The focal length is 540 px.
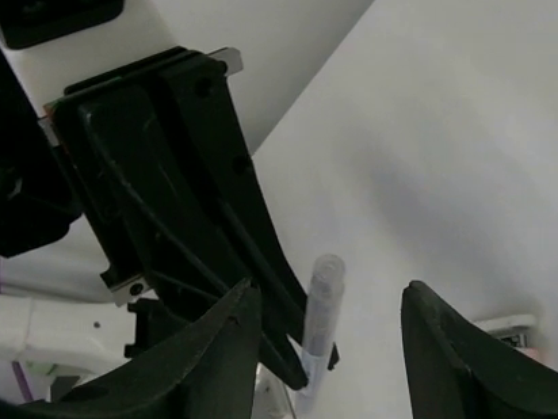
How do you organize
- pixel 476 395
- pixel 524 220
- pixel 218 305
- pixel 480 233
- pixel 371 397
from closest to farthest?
pixel 476 395
pixel 218 305
pixel 524 220
pixel 480 233
pixel 371 397

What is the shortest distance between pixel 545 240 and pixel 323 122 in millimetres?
354

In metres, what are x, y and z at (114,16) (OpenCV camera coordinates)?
(-0.058, -0.069, 0.197)

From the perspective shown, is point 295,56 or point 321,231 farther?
point 295,56

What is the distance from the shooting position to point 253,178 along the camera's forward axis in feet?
0.68

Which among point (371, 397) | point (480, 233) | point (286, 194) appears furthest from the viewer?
point (286, 194)

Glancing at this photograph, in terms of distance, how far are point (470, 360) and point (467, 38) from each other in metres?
0.53

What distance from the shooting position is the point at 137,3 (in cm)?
20.2

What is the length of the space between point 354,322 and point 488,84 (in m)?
0.28

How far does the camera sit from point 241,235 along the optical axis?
199mm

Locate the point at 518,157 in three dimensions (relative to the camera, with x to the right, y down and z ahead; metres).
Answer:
(0.213, -0.046, 0.455)

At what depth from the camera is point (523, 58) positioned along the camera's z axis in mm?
481

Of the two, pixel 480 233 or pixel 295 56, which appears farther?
pixel 295 56

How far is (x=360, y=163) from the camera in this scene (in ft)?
2.02

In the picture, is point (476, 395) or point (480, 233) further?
point (480, 233)

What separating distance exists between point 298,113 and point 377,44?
0.15 meters

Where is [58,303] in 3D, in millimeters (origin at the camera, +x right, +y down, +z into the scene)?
(-206, 89, 529)

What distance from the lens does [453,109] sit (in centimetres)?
53.1

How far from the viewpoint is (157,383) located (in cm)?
8.1

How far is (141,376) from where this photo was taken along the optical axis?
8.4 cm

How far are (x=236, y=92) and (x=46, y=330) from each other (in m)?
0.46

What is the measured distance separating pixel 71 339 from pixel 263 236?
1.275ft

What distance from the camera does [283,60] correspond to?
0.82 metres
